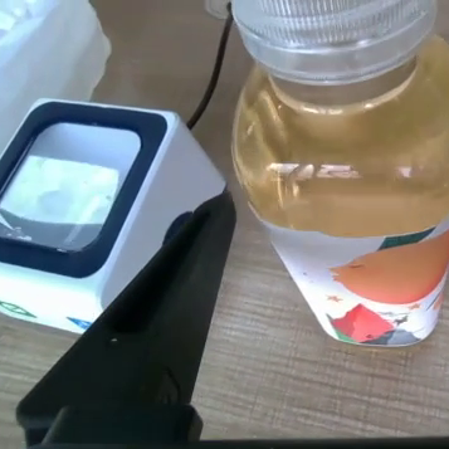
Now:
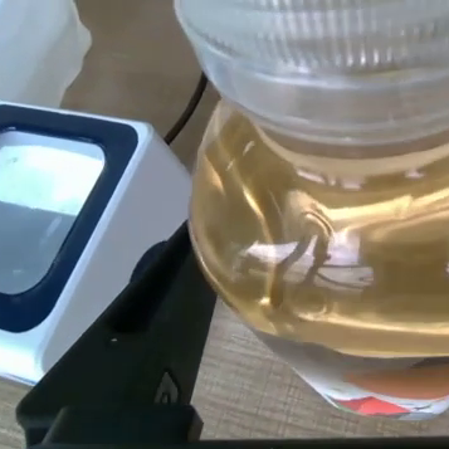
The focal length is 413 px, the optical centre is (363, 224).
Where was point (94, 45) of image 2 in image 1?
[114, 53]
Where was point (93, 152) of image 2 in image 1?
[131, 137]
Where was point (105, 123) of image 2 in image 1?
[138, 114]
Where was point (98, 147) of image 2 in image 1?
[134, 133]
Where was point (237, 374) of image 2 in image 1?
[252, 320]
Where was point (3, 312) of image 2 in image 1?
[66, 263]
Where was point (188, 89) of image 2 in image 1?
[199, 88]
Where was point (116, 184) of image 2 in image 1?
[152, 161]
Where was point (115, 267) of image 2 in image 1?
[152, 228]
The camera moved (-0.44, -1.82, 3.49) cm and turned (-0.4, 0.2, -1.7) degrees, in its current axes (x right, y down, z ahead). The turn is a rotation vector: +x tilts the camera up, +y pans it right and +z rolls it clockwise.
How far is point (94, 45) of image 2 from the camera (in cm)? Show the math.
Match in image 1: (114, 53)
Lens distortion: small
With the camera's turn undone = (114, 53) rotated by (0.4, -0.2, 1.7) degrees = (117, 42)
Shift in x = 117 - 94 = 23 px
Pixels from centre = 117 - 363 = -246 px
Depth = (focal length * move right - pixels from centre * move ahead) / shift = (413 * (-0.44) - (-246) * 3.49) / 23 = (-181.72 - (-858.54)) / 23 = 676.82 / 23 = 29.4 cm
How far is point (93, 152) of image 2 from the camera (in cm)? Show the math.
Match in image 1: (131, 137)
Lens distortion: small
With the camera's turn undone = (131, 137) rotated by (0.4, -0.2, 1.7) degrees = (131, 127)
Shift in x = 131 - 93 = 38 px
Pixels from centre = 131 - 363 = -232 px
Depth = (focal length * move right - pixels from centre * move ahead) / shift = (413 * (-0.44) - (-232) * 3.49) / 38 = (-181.72 - (-809.68)) / 38 = 627.96 / 38 = 16.5 cm
